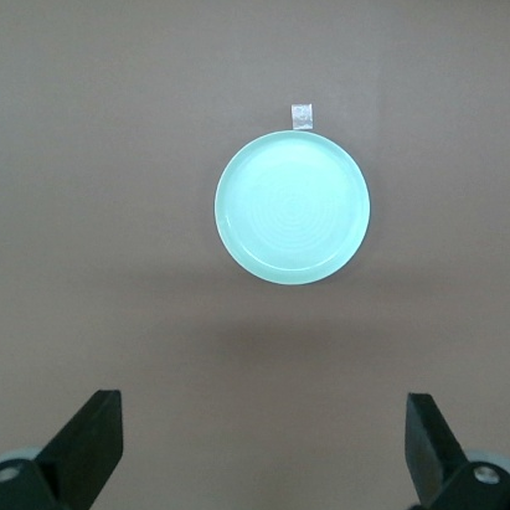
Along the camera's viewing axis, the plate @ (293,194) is 0.593 meters out.
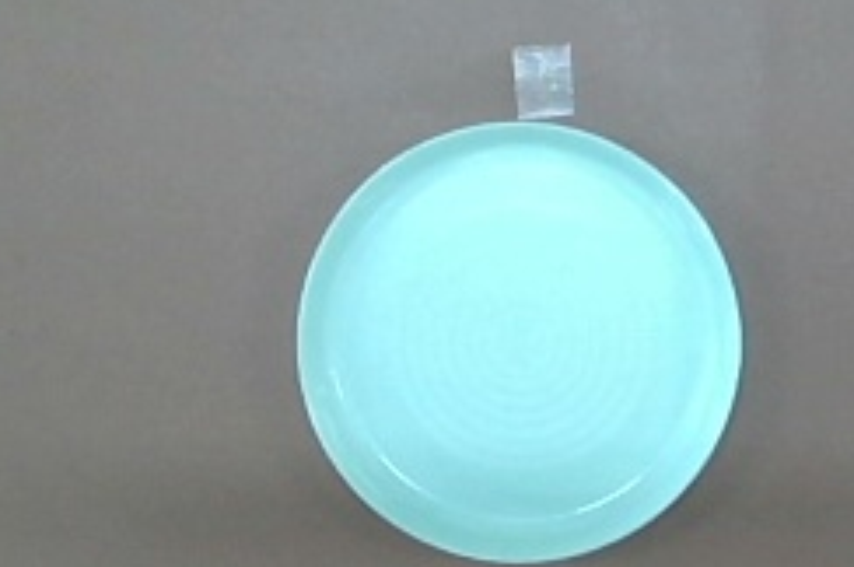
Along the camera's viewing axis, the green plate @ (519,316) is 0.583 meters out.
